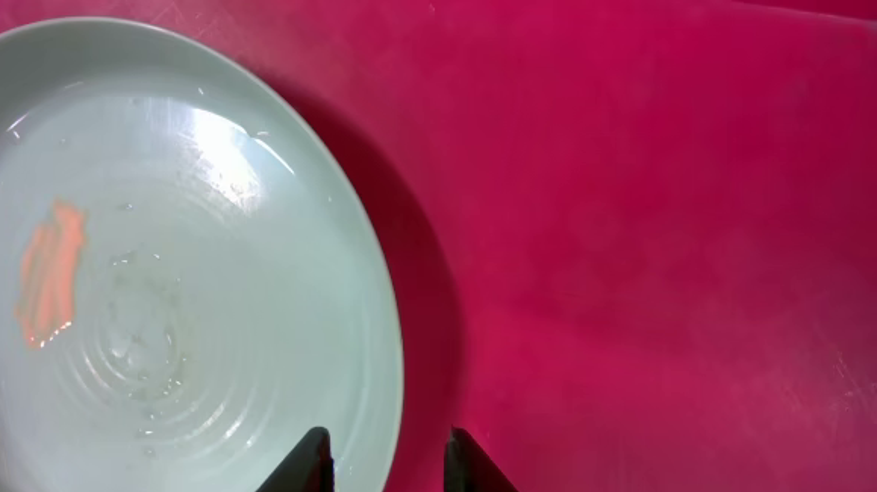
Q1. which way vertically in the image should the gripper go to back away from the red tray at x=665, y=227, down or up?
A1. Down

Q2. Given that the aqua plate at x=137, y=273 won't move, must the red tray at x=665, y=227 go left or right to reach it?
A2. Left

